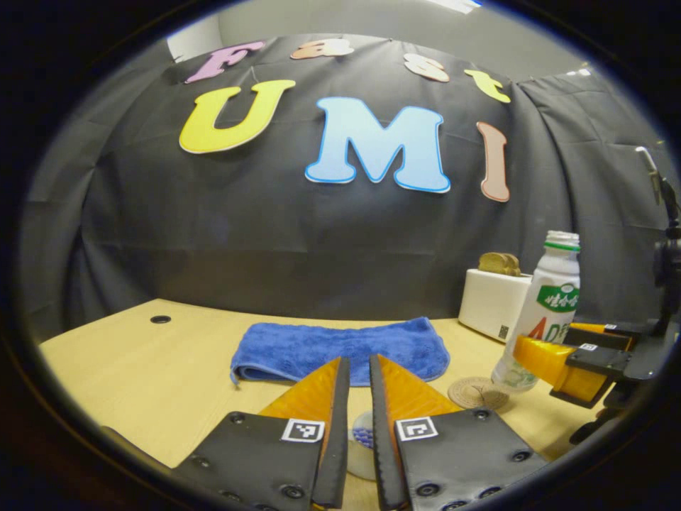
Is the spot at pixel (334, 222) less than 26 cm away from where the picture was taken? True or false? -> False
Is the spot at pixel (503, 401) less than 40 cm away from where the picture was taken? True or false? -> True
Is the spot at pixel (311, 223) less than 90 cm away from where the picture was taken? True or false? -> True
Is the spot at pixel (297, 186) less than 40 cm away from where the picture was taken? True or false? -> False
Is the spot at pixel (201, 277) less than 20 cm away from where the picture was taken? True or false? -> False
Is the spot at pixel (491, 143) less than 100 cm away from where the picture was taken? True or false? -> True
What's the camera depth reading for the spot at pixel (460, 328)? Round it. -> Approx. 53 cm
